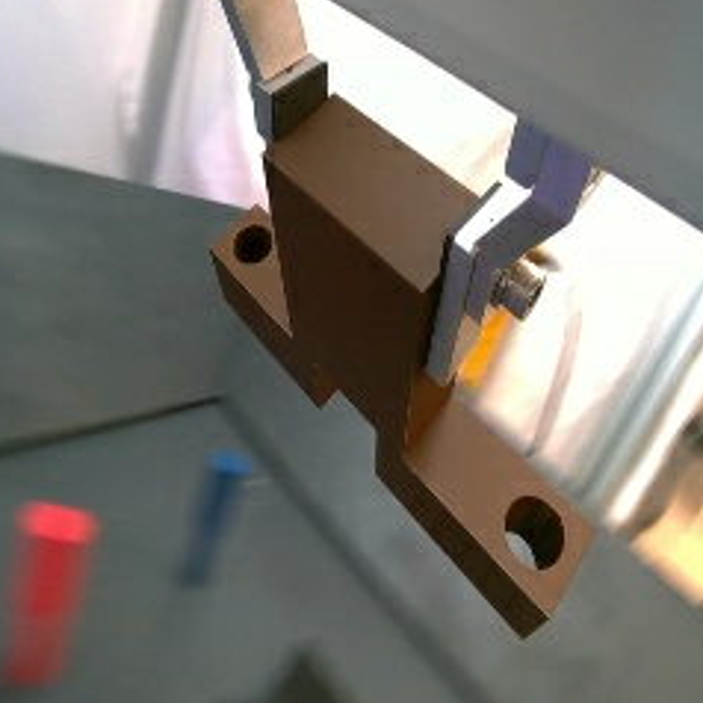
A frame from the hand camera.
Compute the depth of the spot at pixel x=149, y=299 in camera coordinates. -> about 53.7 centimetres
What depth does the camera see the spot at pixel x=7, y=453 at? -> about 39.8 centimetres
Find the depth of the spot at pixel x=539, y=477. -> about 16.8 centimetres
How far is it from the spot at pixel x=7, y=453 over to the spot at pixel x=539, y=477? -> about 44.1 centimetres
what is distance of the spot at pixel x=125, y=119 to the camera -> about 93.8 centimetres
